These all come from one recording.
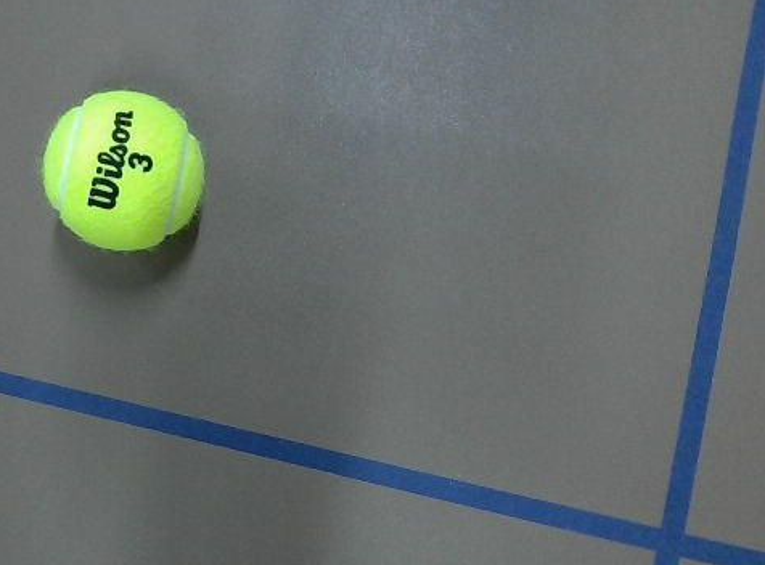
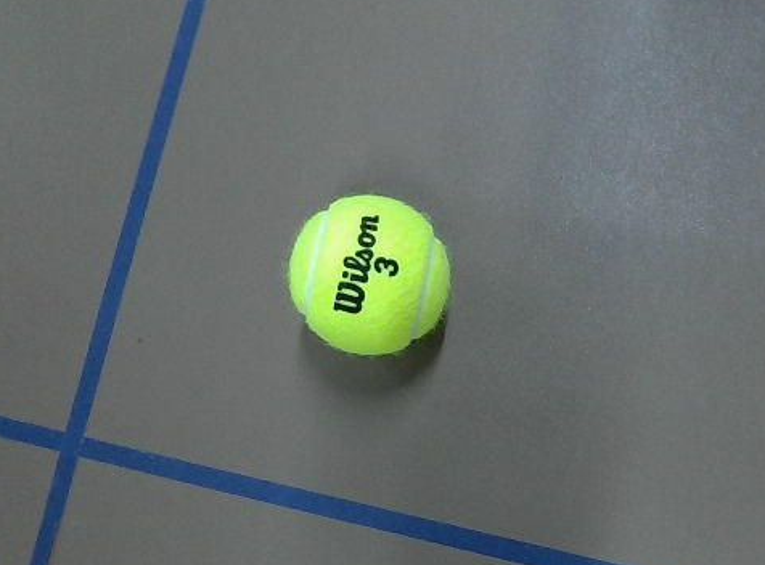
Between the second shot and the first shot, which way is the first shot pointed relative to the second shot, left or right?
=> right
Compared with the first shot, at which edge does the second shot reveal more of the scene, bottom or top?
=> top
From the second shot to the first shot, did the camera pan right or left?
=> right
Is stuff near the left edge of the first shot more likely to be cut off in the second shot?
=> no
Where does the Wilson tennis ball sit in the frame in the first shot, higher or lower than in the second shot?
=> higher
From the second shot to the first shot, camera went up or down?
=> down
